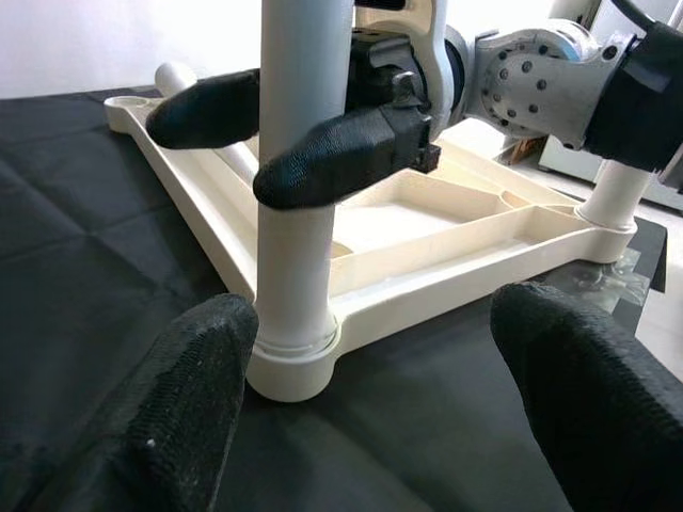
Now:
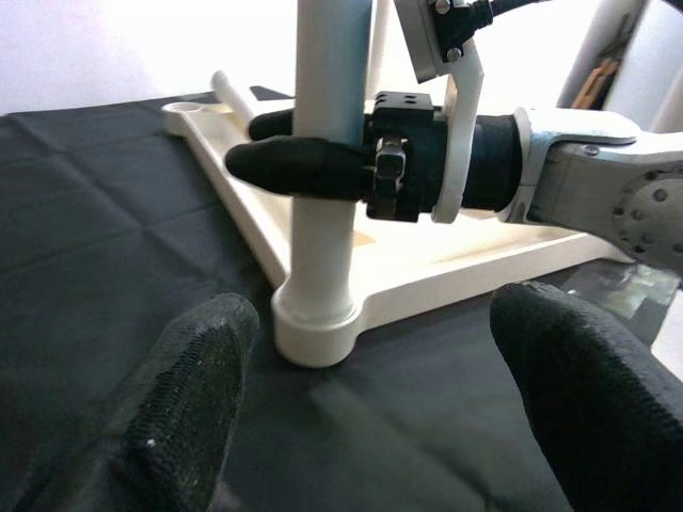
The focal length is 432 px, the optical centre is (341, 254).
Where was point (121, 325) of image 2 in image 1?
[57, 352]
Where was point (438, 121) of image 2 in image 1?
moved
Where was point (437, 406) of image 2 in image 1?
[422, 435]
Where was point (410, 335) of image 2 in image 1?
[389, 353]
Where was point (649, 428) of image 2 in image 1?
on the gripper
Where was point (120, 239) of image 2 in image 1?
[58, 248]
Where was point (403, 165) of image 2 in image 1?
moved
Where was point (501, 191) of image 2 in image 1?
moved
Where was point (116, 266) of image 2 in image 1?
[53, 279]
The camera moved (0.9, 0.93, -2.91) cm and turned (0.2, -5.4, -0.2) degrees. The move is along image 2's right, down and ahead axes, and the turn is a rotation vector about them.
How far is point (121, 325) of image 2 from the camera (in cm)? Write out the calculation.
Same point in image 1: (57, 352)
Lens distortion: small
Corrected for the turn = (57, 352) rotated by (-0.2, 5.4, 0.2) degrees = (112, 347)
Shift in y = 347 - 325 = 22 px
Pixels from centre = 347 - 254 = 93 px
Depth = (focal length * move down - pixels from centre * move ahead) / shift = (432 * 0.93 - 93 * (-2.91)) / 22 = (401.76 - (-270.63)) / 22 = 672.39 / 22 = 30.6 cm
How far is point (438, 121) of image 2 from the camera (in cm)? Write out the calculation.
Same point in image 1: it moved, so can't triangulate
Depth ~ 19.8 cm
